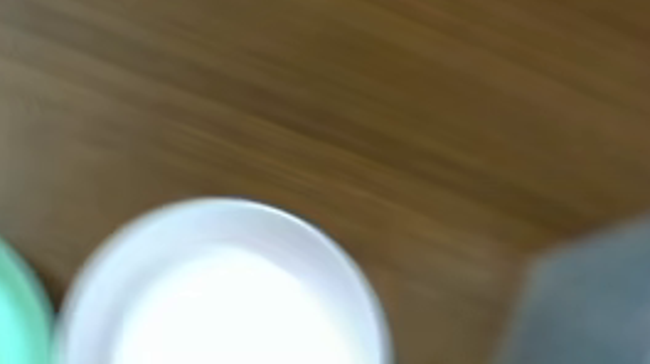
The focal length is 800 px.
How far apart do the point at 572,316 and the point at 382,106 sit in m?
0.12

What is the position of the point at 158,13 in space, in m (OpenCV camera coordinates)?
(-0.072, -0.073, 0.345)

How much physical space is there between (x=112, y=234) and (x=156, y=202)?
0.076 ft

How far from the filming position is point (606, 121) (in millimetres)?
392

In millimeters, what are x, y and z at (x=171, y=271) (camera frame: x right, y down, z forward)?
(-63, 37, 321)

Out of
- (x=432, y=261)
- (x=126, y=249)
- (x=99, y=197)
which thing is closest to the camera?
(x=126, y=249)

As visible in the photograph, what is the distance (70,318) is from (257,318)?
0.08 m

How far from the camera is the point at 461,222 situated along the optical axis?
14.43 inches

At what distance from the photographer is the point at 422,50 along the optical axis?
374 millimetres

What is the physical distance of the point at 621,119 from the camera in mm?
394

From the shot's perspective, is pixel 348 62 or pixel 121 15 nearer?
pixel 121 15

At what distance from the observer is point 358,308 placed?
0.32 m

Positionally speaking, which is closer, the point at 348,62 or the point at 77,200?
the point at 77,200

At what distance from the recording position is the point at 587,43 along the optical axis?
0.40 meters

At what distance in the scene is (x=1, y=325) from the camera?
0.30m

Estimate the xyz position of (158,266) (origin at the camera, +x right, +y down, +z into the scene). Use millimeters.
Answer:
(-67, 34, 317)

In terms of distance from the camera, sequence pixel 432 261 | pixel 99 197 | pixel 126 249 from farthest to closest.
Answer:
1. pixel 432 261
2. pixel 99 197
3. pixel 126 249

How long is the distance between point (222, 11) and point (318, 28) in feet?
0.14

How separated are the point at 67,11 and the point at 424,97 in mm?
160

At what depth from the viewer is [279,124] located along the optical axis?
352 millimetres

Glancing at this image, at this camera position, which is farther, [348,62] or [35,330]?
[348,62]

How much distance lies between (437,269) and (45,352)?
17.1 centimetres

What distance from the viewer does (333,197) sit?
353mm
